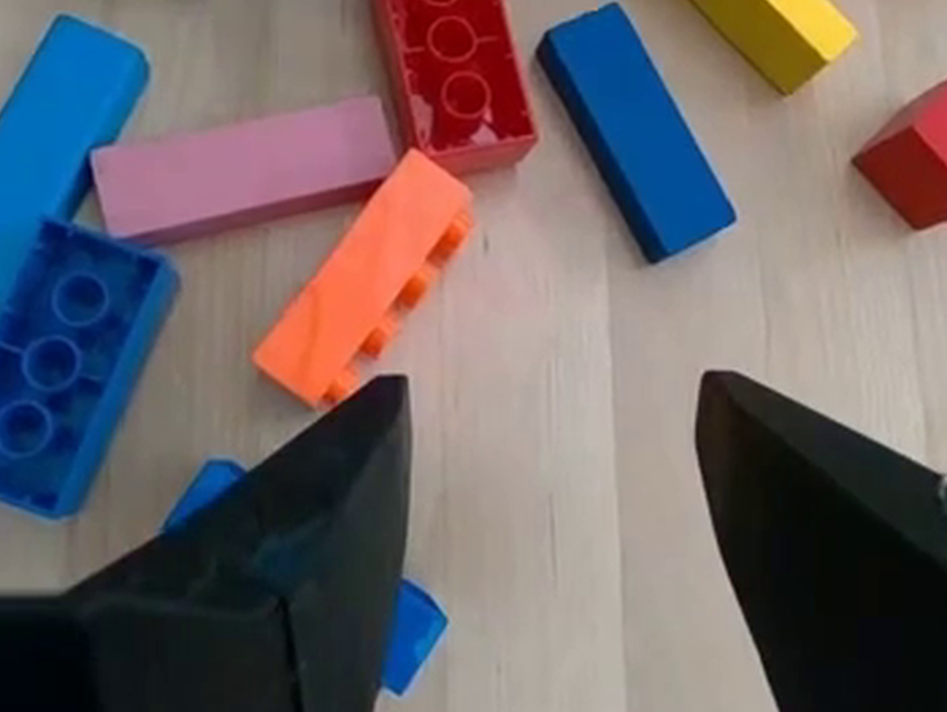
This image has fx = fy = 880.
### In 'from the camera, the orange block at x=409, y=228 is on the ___ of the pink bar', which option is correct, right or left?
Right

### To get farther from the pink bar, which way should the gripper slide sideways in the camera's view, left or right?
Right

